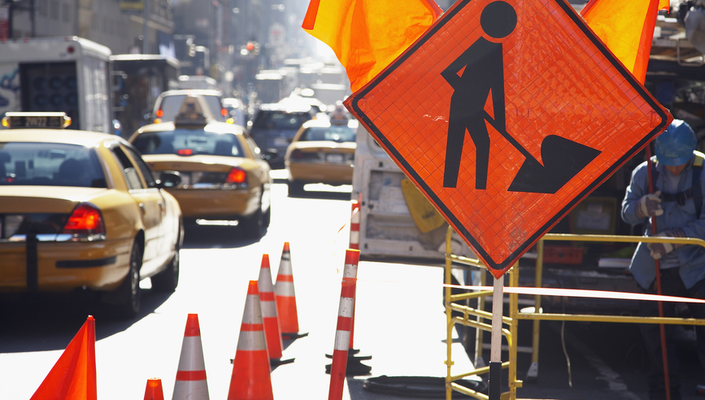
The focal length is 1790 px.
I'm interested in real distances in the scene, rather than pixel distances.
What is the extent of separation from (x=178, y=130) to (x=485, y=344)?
1440 centimetres

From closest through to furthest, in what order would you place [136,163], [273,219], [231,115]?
1. [136,163]
2. [273,219]
3. [231,115]

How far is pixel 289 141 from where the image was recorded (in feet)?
174

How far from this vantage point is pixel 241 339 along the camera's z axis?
10.6m

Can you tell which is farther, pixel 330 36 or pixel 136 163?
pixel 136 163

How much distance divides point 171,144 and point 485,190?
63.4 ft

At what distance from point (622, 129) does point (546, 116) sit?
0.31 meters

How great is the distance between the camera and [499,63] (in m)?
7.36

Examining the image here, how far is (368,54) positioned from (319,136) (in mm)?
33524

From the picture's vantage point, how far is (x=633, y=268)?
11711 millimetres

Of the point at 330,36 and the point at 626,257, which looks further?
the point at 626,257

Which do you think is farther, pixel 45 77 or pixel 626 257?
pixel 45 77

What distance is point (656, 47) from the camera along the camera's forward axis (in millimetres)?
16891

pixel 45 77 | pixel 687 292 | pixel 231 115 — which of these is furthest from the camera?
pixel 231 115

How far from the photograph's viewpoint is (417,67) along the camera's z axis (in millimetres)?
7406

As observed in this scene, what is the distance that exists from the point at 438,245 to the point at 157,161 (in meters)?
8.03

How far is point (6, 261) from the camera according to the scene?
13617 mm

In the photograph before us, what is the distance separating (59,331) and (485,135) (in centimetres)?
789

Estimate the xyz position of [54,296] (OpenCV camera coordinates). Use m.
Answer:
(-2.40, 0.78, 14.45)

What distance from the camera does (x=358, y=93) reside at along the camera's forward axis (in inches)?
291

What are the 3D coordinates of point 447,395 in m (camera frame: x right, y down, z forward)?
(0.50, 1.03, 9.41)

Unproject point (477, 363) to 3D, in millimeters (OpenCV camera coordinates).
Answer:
(885, 1158, 12680)

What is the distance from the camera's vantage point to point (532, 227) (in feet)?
24.2
